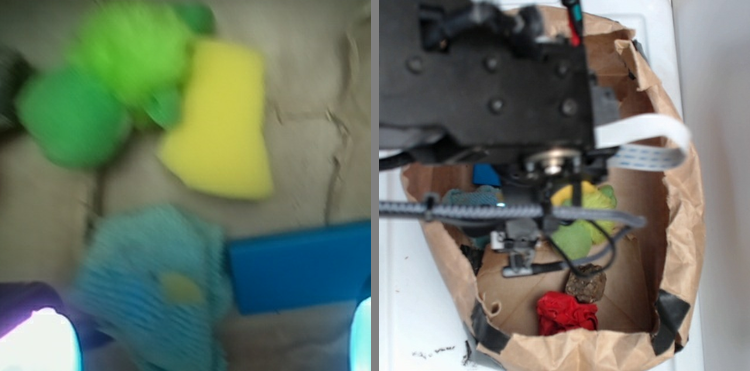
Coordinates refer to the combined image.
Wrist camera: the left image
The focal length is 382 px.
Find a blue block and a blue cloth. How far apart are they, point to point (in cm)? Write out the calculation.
Blue block: pixel (308, 266), depth ≈ 14.9 cm
Blue cloth: pixel (157, 294), depth ≈ 12.1 cm
Difference across the image ≈ 5.6 cm
Depth difference = 14.9 − 12.1 = 2.8 cm
Total distance = √(difference across the image² + depth difference²) = √(5.6² + 2.8²) = 6.3 cm
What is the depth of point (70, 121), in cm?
11.4
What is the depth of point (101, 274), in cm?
12.0
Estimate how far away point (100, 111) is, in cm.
11.6
